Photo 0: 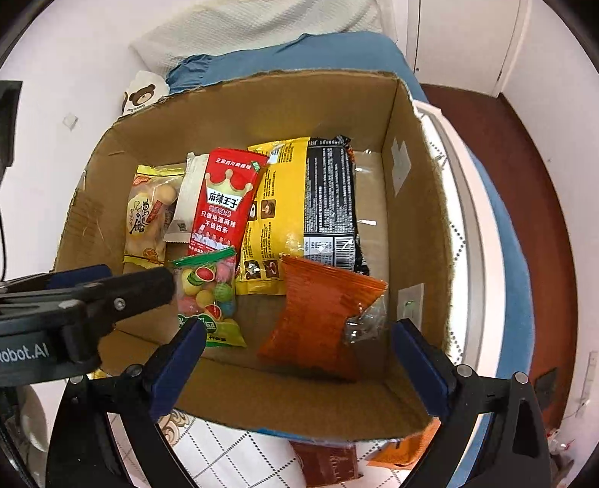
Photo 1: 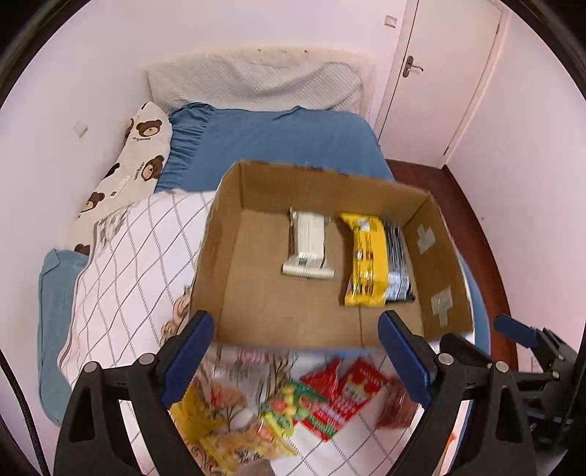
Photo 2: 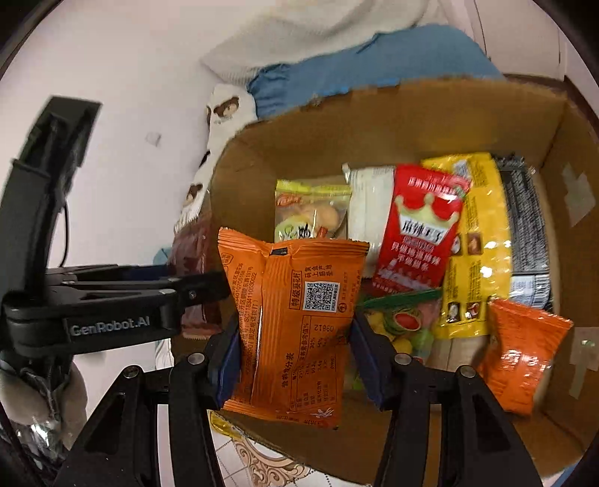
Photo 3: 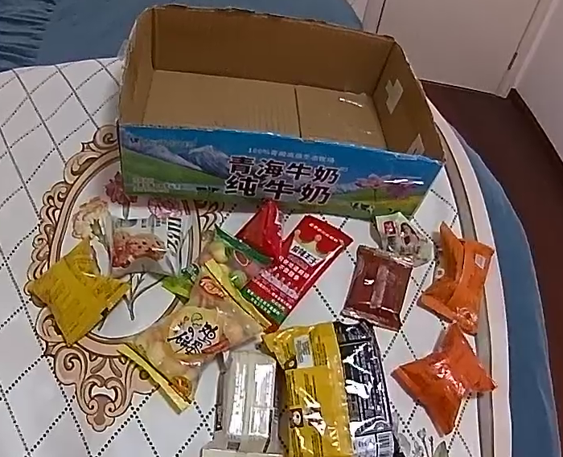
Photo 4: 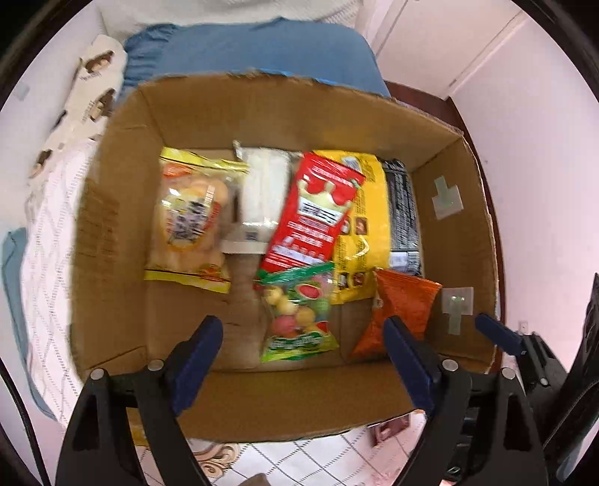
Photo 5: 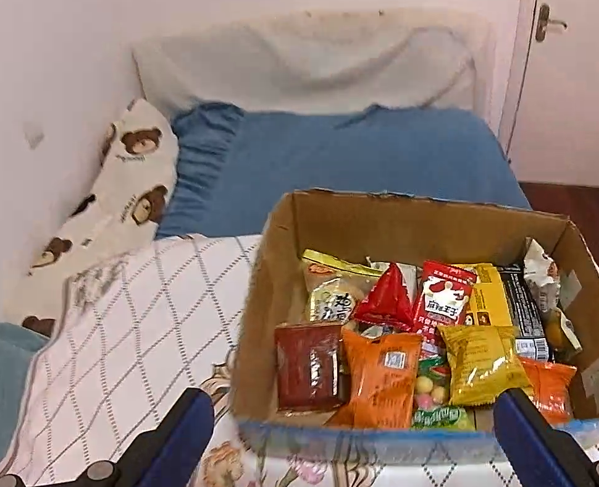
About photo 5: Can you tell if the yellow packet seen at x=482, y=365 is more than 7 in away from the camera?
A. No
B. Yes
B
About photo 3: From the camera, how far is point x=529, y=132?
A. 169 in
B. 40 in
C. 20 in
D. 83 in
D
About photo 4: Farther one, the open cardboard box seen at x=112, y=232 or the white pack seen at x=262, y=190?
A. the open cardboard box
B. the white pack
B
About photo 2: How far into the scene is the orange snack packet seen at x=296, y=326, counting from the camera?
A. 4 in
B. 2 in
A
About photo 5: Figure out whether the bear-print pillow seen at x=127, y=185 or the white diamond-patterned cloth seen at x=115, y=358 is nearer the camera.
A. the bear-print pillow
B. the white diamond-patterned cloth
B
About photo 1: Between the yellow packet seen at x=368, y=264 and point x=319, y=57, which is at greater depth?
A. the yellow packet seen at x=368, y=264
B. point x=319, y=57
B
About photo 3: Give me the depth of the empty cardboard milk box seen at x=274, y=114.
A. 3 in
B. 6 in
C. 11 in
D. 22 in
D
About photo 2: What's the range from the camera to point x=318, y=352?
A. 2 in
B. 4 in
B
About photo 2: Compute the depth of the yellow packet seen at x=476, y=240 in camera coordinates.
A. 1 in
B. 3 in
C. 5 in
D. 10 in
C
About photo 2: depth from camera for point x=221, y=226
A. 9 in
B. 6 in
A
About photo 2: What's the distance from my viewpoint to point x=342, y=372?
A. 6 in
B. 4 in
B
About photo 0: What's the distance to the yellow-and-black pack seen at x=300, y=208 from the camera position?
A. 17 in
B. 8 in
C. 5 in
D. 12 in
B
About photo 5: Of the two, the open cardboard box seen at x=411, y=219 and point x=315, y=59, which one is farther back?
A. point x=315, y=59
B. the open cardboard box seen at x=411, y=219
A
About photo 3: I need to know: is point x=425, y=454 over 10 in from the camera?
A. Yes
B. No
A
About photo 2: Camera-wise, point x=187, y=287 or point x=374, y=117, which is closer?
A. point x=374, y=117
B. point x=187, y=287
B
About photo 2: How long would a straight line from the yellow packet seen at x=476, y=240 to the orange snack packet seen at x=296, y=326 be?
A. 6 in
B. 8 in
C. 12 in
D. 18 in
A
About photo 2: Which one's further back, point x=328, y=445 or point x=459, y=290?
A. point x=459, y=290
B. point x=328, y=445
A
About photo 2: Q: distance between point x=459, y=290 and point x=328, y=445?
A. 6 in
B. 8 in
A
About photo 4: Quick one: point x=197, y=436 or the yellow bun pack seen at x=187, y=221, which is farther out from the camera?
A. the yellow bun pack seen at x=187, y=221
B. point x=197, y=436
A
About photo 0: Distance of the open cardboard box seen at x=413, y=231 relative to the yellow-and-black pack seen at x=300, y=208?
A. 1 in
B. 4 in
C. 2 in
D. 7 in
B
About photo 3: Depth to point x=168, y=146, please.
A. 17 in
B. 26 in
A
